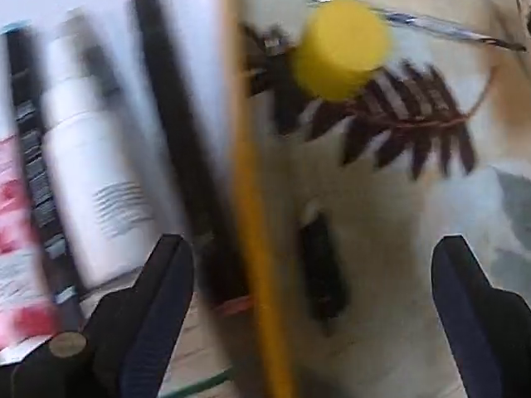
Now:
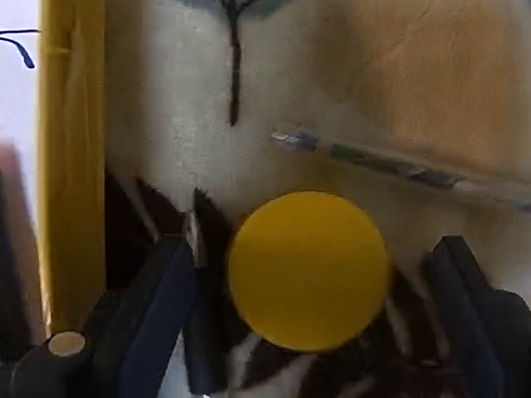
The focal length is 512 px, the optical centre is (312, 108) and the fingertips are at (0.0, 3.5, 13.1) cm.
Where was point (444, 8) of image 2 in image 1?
out of view
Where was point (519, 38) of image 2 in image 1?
out of view
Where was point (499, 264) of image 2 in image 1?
[449, 70]
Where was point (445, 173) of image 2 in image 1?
[409, 16]
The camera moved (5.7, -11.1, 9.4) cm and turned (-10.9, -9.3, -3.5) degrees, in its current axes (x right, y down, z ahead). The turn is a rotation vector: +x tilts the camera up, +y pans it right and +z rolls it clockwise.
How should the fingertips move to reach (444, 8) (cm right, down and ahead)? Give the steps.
Same point in image 1: out of view, so can't triangulate
Depth ≈ 15.6 cm
Right of the camera ≈ 4.2 cm
Down from the camera ≈ -3.1 cm
From the fingertips = (right, down, depth) - fingertips = (4.2, -3.1, 15.6) - (0.0, 3.5, 13.1) = (4.2, -6.6, 2.5) cm
Would closing now pinch that exact spot? no
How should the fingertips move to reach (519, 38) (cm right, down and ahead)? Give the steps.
Same point in image 1: out of view, so can't triangulate
Depth ≈ 15.4 cm
Right of the camera ≈ 6.7 cm
Down from the camera ≈ -2.2 cm
From the fingertips = (right, down, depth) - fingertips = (6.7, -2.2, 15.4) - (0.0, 3.5, 13.1) = (6.7, -5.7, 2.3) cm
Would closing now pinch that exact spot? no
